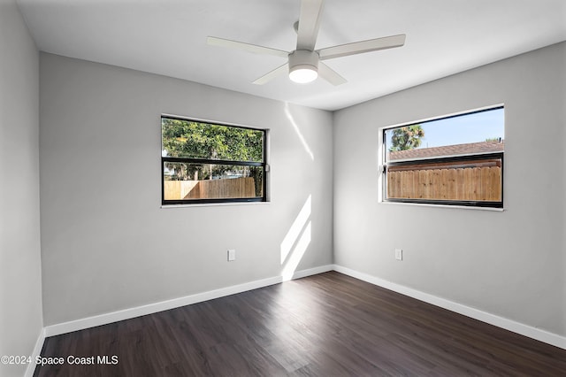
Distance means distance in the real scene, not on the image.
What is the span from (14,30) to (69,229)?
5.12 ft

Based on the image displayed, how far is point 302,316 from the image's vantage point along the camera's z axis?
2.92 metres

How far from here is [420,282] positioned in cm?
334

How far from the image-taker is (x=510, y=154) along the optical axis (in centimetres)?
263

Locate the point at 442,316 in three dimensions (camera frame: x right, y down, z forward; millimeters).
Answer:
(1578, 1263, 2898)

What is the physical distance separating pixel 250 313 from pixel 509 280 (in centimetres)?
243

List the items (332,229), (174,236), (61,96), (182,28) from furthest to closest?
(332,229) > (174,236) > (61,96) > (182,28)

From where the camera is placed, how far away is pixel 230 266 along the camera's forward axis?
11.5ft

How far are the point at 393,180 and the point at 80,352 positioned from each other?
3603 millimetres

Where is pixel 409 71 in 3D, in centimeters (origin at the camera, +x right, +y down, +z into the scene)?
(126, -117, 292)

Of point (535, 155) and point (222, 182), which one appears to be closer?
point (535, 155)

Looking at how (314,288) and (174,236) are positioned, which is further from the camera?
(314,288)

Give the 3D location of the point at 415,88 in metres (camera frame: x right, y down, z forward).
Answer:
(1.52, -1.16, 3.38)

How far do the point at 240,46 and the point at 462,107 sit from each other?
7.64 ft

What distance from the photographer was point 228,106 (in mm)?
3457

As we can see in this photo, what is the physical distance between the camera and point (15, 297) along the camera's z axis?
1740 millimetres

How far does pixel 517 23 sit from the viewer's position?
6.77ft

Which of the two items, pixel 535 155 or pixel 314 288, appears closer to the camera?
pixel 535 155

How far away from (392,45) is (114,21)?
1.89m

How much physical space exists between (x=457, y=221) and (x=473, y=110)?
1120 millimetres

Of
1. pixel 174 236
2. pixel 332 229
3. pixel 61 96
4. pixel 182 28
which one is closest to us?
pixel 182 28

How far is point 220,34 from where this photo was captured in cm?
224

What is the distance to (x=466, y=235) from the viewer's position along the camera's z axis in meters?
2.94
